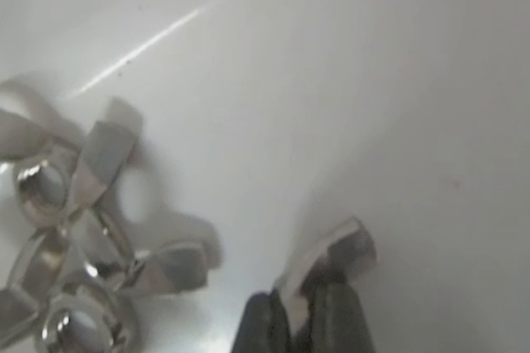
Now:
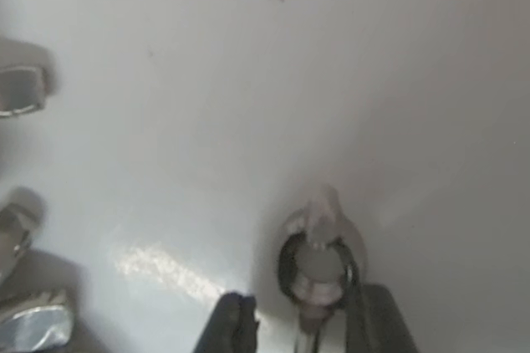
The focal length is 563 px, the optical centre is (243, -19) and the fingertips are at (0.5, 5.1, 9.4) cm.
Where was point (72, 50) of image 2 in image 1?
[232, 223]
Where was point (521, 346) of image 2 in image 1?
out of view
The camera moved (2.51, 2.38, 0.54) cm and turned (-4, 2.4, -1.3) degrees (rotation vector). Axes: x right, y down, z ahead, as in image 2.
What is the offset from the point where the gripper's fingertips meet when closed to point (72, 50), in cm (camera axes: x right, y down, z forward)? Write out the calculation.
Same point in image 1: (232, 223)
Lens distortion: small
Corrected for the turn = (232, 223) rotated by (4, -2.4, 1.3) degrees = (204, 178)
Disparity in x = 204 - 72 = 132 px
Pixels from centre = 204 - 243 = -39 px
Depth = (focal length · move right - pixels from centre · move ahead) / disparity = (563 · 2.51 - (-39) · 0.54) / 132 = (1413.13 - (-21.06)) / 132 = 1434.19 / 132 = 10.9 cm
Right of the camera = (x - centre x) · depth / focal length = (72 - 243) · 10.9 / 563 = -3.3 cm
Down from the camera = (y - centre y) · depth / focal length = (50 - (-19)) · 10.9 / 563 = 1.3 cm
From the fingertips = (right, down, depth) - fingertips = (-3.3, 1.3, 10.9) - (0.5, 5.1, 9.4) = (-3.8, -3.8, 1.5) cm
Would closing now pinch that exact spot? no
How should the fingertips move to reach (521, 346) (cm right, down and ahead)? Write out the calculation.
Same point in image 1: out of view, so can't triangulate
Depth by eye ≈ 9.6 cm
Right of the camera ≈ 4.7 cm
Down from the camera ≈ 5.8 cm
From the fingertips = (right, down, depth) - fingertips = (4.7, 5.8, 9.6) - (0.5, 5.1, 9.4) = (4.2, 0.7, 0.2) cm
Would closing now pinch that exact spot? maybe
